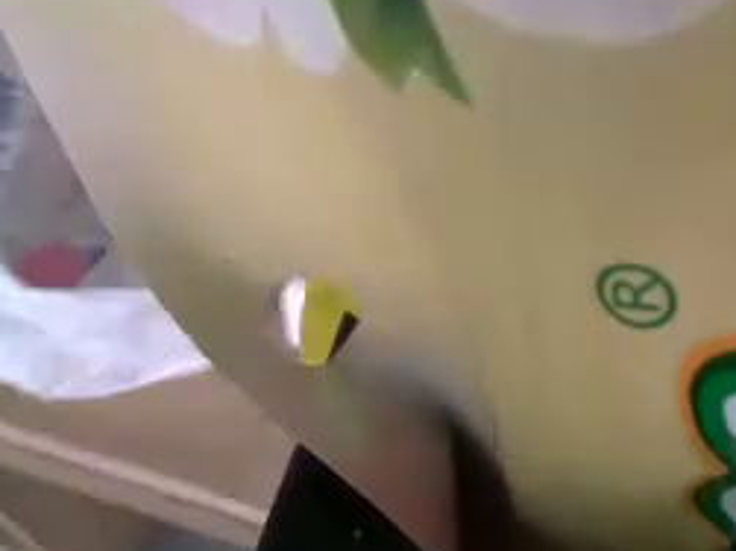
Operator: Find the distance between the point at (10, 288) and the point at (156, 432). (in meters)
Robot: 0.131 m.
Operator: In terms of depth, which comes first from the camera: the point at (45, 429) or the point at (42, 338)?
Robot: The point at (42, 338).
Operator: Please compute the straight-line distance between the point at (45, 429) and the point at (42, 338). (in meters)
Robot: 0.111 m.
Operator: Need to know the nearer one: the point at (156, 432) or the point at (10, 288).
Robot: The point at (10, 288).
